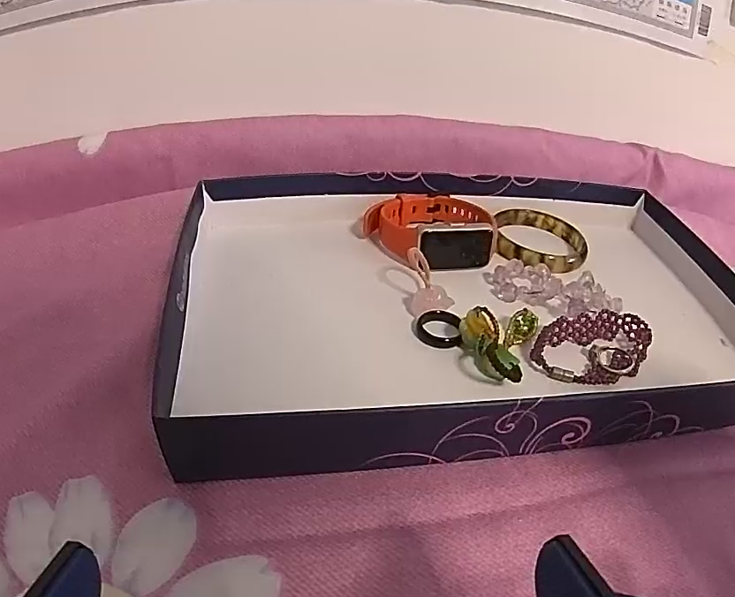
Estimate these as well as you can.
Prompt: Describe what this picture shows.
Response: A shallow dark box with a white interior sits on pink floral fabric, holding a smartwatch, bracelets, rings and other small accessories.

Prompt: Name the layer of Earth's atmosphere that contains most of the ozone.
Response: The stratosphere

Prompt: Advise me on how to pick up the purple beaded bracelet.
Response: Lift it gently without tugging, so the beaded weave isn't strained and the ring resting with it doesn't fall.

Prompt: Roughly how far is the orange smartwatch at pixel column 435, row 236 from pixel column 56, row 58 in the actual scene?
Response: 29.2 centimeters

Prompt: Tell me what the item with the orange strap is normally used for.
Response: It is worn on the wrist to tell the time and track activity.

